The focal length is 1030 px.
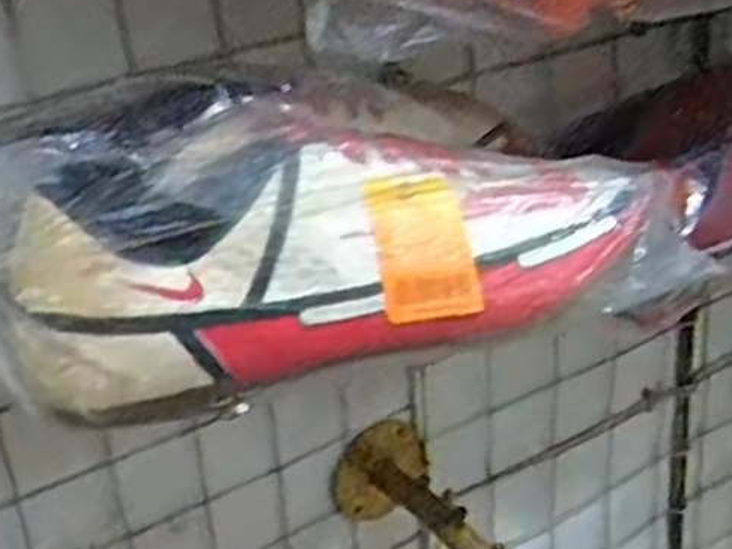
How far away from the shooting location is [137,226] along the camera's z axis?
0.327 metres

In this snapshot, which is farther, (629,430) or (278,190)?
(629,430)

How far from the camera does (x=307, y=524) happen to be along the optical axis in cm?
66.5

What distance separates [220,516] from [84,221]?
0.329m

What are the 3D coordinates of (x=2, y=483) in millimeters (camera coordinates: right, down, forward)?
(-186, 106, 532)

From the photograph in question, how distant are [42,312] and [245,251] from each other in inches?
2.75

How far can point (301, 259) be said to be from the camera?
362 millimetres

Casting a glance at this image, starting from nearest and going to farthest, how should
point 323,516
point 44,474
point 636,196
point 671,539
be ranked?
point 636,196 < point 44,474 < point 323,516 < point 671,539

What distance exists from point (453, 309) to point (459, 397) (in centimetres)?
29.1

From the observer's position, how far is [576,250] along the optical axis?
1.361 feet

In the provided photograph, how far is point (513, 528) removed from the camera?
762 millimetres

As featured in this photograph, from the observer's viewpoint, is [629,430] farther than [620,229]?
Yes

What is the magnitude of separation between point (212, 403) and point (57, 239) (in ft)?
0.263

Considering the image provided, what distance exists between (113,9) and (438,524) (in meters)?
0.353

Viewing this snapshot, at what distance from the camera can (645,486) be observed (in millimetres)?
851

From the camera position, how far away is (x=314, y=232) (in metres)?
0.367

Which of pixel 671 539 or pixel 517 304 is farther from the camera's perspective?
pixel 671 539

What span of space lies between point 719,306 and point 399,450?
29.3cm

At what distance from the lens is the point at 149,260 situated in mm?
343

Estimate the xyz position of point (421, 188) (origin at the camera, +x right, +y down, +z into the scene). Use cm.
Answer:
(2.1, -3.3, 39.2)

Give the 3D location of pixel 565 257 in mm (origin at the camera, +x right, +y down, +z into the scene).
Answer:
(79, -7, 412)

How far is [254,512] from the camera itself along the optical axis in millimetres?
638

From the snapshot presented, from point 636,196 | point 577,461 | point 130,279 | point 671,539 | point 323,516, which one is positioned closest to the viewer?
point 130,279
